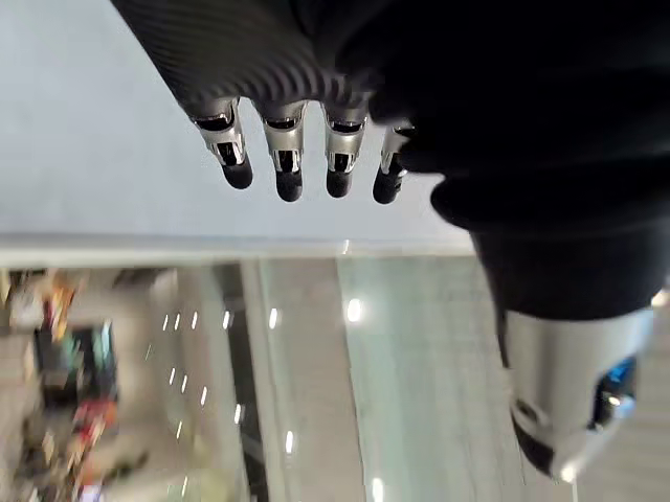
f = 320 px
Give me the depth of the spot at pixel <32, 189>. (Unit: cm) 36.9
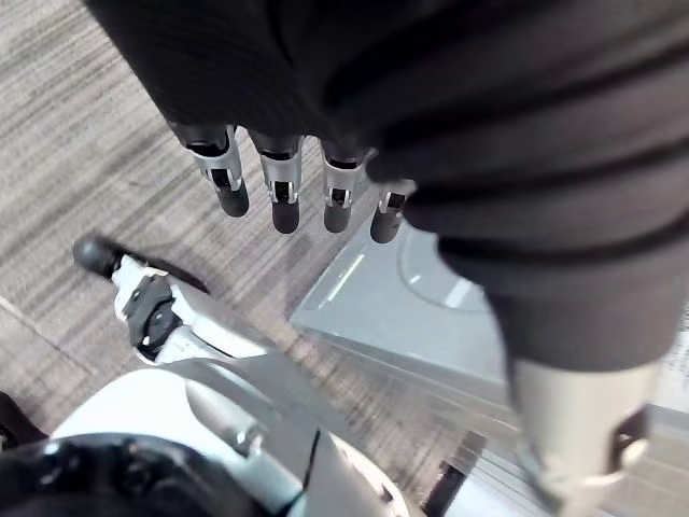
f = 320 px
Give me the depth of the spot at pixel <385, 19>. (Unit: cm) 4.8
